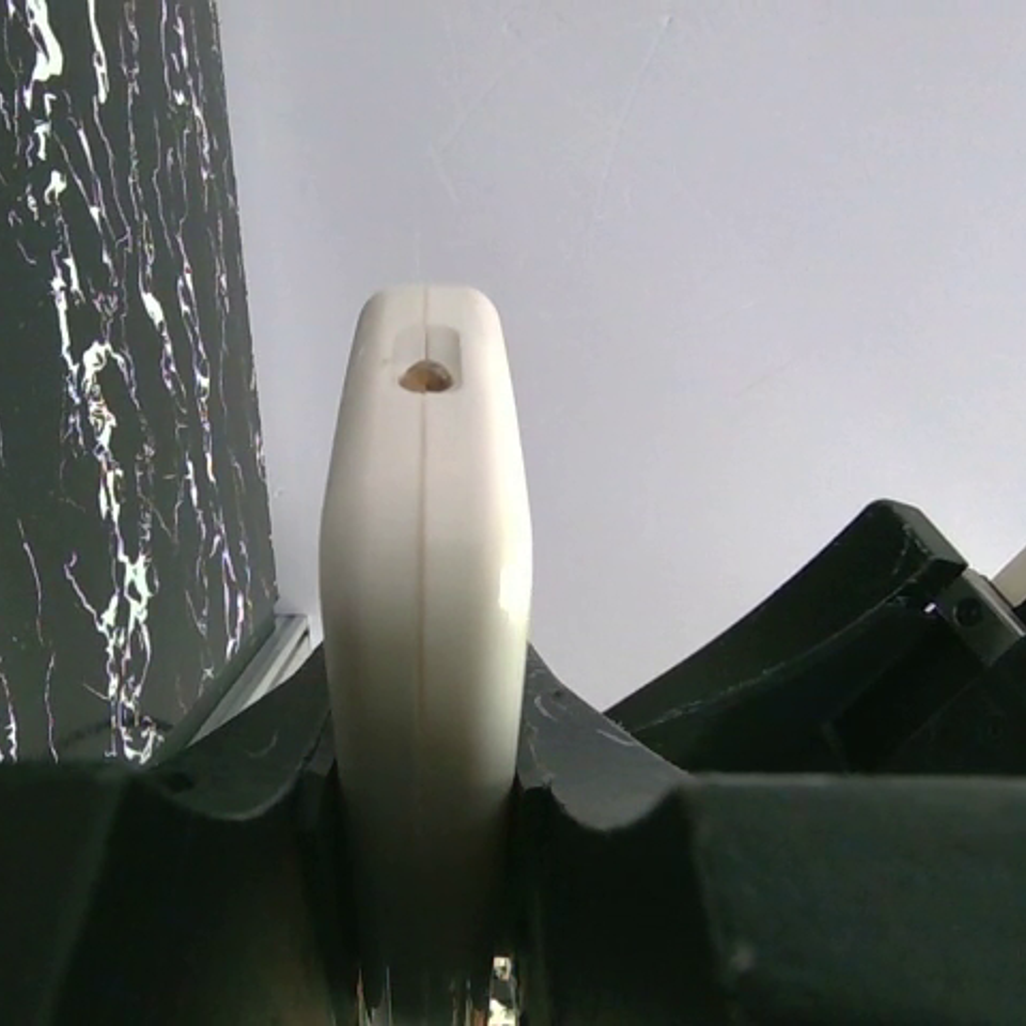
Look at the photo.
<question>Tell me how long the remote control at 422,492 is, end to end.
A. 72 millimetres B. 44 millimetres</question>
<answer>A</answer>
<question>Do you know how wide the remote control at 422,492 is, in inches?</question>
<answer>0.7 inches</answer>
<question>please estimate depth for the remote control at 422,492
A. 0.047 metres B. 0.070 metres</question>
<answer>B</answer>
